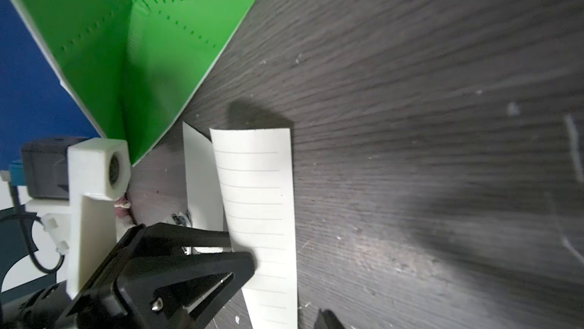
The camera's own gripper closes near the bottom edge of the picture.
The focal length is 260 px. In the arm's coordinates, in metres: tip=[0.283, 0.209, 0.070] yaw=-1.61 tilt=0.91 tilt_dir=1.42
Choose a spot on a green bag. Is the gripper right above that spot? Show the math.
Green bag: pixel (173, 4)
Going straight down, the gripper lands at: (352, 257)
Offset right in the image ≈ -0.112 m
Offset up in the image ≈ 0.112 m
Image right, in the arm's axes = (cos(yaw), sin(yaw)) = (cos(-1.61), sin(-1.61)) = (-0.039, -0.999)
Image up, in the arm's axes = (-sin(yaw), cos(yaw)) = (0.999, -0.039)
Move = offset right × image right + offset up × image up = -0.112 × (-0.039, -0.999) + 0.112 × (0.999, -0.039) = (0.116, 0.108) m
Goal = tip + move = (0.283, 0.209) + (0.116, 0.108) = (0.399, 0.317) m
Length of the move = √(0.116² + 0.108²) = 0.158 m
Lined up (within 0.02 m)? 0.158 ≥ 0.02, so no
